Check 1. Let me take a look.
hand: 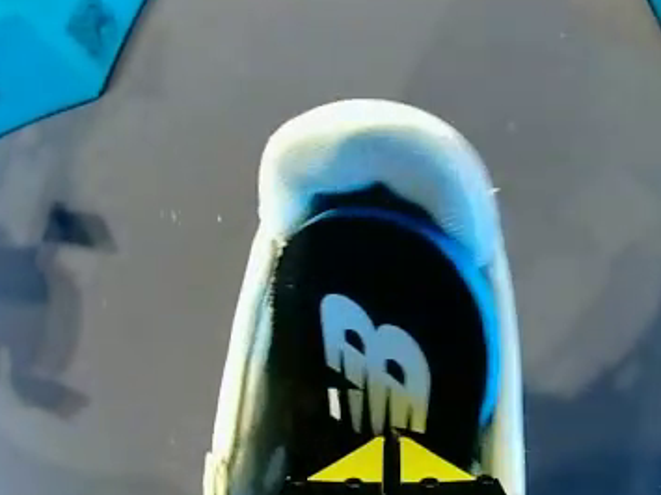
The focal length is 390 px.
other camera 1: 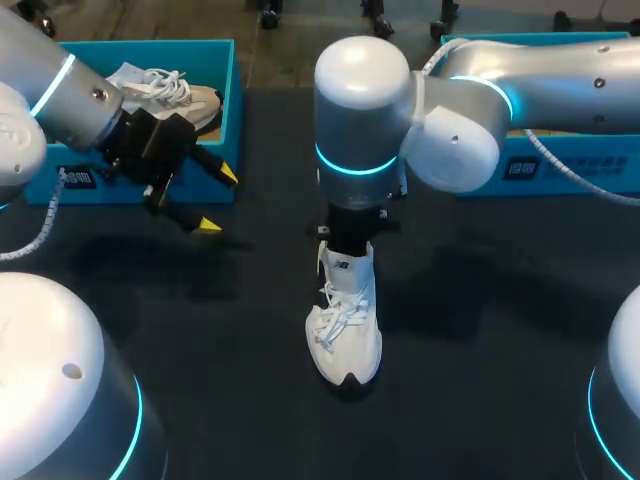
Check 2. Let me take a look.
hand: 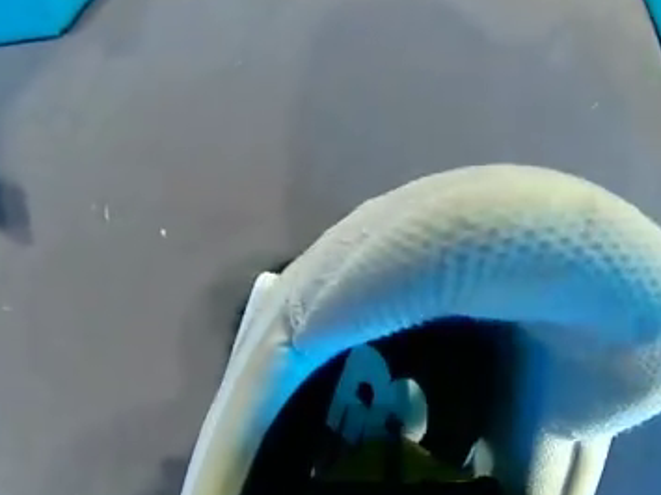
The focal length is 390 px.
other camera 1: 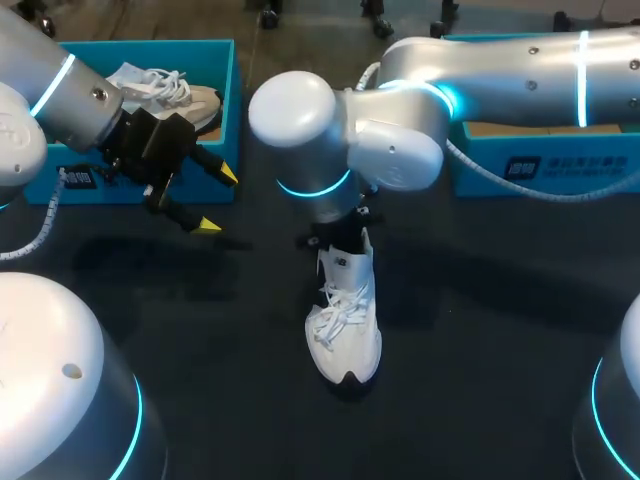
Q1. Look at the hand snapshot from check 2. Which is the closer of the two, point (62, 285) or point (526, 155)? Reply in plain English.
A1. Checking point (62, 285) against point (526, 155), the one with less depth is point (62, 285).

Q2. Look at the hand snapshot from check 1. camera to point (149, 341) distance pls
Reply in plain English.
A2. Relative to the camera, point (149, 341) sits at a depth of 187 mm.

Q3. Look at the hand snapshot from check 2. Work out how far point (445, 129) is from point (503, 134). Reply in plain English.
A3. The distance separating point (445, 129) and point (503, 134) is roughly 30 mm.

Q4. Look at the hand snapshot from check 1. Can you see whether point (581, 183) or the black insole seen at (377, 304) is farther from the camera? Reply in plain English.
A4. Between point (581, 183) and the black insole seen at (377, 304), the more distant from the lens is point (581, 183).

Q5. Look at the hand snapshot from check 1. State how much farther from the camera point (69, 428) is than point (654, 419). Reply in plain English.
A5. Relative to the camera, point (69, 428) is deeper than point (654, 419) by 49 mm.

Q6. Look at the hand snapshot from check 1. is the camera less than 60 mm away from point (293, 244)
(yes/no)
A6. No

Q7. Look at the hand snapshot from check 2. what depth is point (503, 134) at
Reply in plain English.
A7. Measured from the camera, point (503, 134) is 166 mm away.

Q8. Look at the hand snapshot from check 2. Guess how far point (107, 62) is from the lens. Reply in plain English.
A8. The range from the camera to point (107, 62) is 158 mm.

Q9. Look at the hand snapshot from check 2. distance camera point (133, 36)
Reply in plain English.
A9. The distance from the camera to point (133, 36) comes out to 163 mm.

